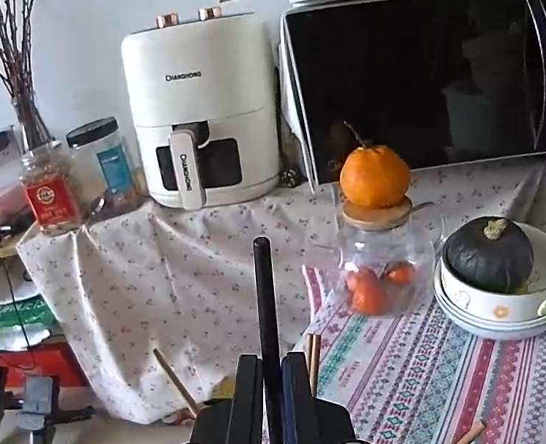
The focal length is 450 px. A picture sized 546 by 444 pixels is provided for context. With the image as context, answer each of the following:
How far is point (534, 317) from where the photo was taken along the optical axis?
40.5cm

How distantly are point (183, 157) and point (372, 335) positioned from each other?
33.6cm

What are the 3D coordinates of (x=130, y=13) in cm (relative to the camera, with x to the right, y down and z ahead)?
(-27.9, -41.5, 79.3)

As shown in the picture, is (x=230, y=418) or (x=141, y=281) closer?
(x=230, y=418)

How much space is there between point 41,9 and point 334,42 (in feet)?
2.149

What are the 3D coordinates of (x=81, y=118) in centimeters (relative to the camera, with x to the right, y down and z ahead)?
(-40.6, -22.4, 88.3)

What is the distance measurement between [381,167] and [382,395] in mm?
242

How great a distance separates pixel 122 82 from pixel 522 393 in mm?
859

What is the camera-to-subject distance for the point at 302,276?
723mm

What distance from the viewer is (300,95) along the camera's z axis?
55.7cm

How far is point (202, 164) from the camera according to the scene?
65.7 cm

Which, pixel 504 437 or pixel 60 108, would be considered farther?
pixel 60 108

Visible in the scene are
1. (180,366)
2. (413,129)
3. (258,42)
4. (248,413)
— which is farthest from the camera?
(180,366)

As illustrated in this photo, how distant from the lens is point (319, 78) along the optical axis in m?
0.547

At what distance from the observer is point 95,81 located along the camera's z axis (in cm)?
85.0

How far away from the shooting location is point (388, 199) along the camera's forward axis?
490mm

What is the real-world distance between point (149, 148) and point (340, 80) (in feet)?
1.021

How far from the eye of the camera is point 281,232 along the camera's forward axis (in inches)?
27.31

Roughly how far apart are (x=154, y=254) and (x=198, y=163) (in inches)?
7.61

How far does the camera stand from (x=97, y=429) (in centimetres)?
82.1

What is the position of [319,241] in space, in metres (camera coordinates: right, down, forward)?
(0.071, 0.030, 0.695)

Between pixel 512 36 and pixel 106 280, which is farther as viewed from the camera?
pixel 106 280

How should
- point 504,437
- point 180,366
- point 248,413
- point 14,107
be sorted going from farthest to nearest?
point 14,107, point 180,366, point 504,437, point 248,413
